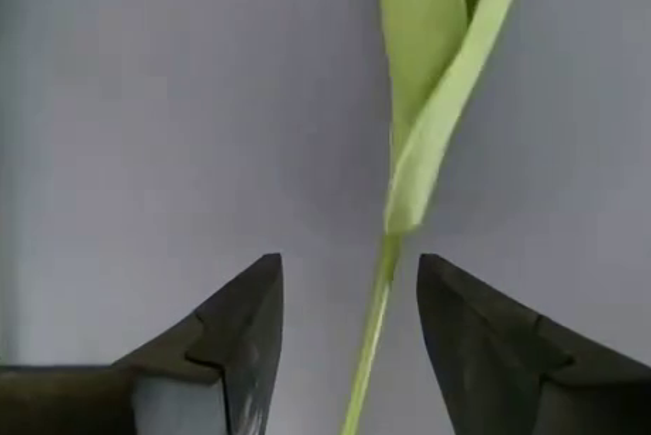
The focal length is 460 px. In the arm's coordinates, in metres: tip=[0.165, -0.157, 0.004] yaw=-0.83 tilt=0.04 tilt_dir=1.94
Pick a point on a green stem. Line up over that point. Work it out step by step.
Green stem: at (377, 312)
Going straight down, the gripper lands at: (351, 250)
Error right in the picture ≈ 0.008 m
Error up in the picture ≈ -0.019 m
Picture right, in the arm's axes = (cos(yaw), sin(yaw)) = (cos(-0.83), sin(-0.83)) = (0.675, -0.738)
Picture up, in the arm's axes = (-sin(yaw), cos(yaw)) = (0.738, 0.675)
Move = error right × picture right + error up × picture up = 0.008 × (0.675, -0.738) + (-0.019) × (0.738, 0.675) = (-0.009, -0.019) m
Goal = tip + move = (0.165, -0.157) + (-0.009, -0.019) = (0.156, -0.176) m
Length of the move = √((-0.009)² + (-0.019)²) = 0.021 m
Lined up already (within 0.02 m)? 0.021 ≥ 0.02, so no
